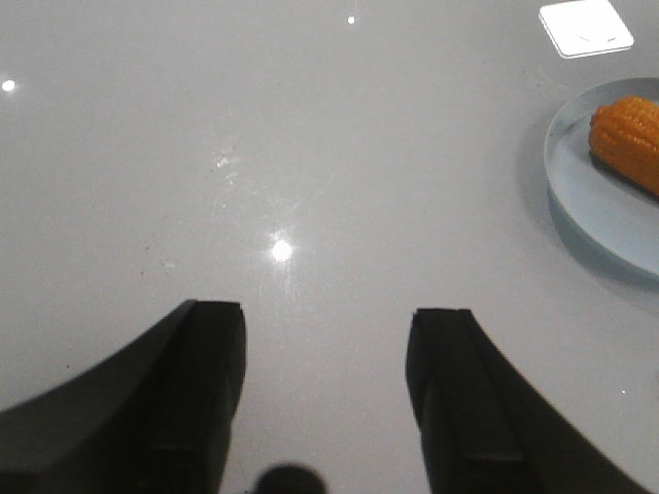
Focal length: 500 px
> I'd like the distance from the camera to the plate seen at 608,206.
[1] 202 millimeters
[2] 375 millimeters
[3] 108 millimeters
2
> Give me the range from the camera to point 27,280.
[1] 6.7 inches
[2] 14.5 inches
2
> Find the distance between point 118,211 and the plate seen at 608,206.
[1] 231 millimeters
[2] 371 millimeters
2
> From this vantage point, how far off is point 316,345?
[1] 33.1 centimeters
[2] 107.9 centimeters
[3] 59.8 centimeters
1
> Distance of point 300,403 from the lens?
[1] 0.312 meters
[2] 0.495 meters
1
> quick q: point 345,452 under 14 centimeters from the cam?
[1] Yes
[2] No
2
